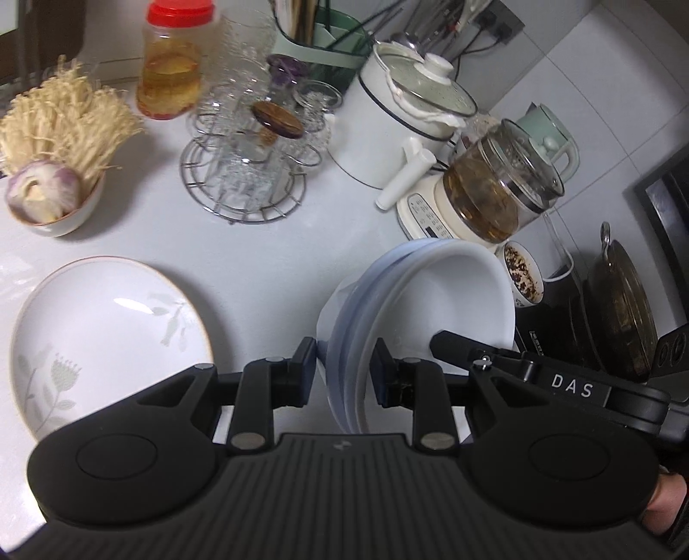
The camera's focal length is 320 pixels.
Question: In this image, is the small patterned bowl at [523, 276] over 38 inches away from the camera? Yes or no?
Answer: no

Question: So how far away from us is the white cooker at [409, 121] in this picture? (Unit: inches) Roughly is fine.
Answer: 15

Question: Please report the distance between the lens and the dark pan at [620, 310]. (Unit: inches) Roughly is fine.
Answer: 18

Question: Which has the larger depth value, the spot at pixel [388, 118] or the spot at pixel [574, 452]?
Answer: spot at pixel [388, 118]

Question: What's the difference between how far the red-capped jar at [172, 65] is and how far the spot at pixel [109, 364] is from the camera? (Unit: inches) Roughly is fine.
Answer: 4

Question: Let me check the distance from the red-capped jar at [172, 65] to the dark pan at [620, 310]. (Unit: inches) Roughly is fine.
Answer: 33

